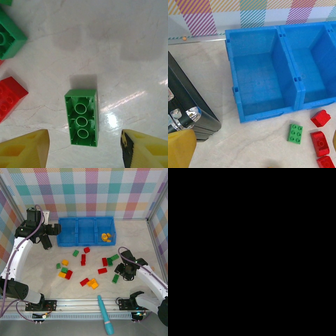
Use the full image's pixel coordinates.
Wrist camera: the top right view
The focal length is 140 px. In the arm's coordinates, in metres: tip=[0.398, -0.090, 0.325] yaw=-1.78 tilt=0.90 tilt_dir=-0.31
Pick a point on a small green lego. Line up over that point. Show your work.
Small green lego: at (295, 133)
Going straight down, the gripper lands at: (248, 145)
Error right in the picture ≈ 0.124 m
Error up in the picture ≈ 0.028 m
Picture right, in the arm's axes = (cos(yaw), sin(yaw)) = (cos(-1.78), sin(-1.78)) = (-0.208, -0.978)
Picture up, in the arm's axes = (-sin(yaw), cos(yaw)) = (0.978, -0.208)
Move = error right × picture right + error up × picture up = 0.124 × (-0.208, -0.978) + 0.028 × (0.978, -0.208) = (0.002, -0.127) m
Goal = tip + move = (0.398, -0.090) + (0.002, -0.127) = (0.400, -0.217) m
Distance to move = √(0.002² + (-0.127)²) = 0.127 m
Already lined up (within 0.02 m)? 0.127 ≥ 0.02, so no
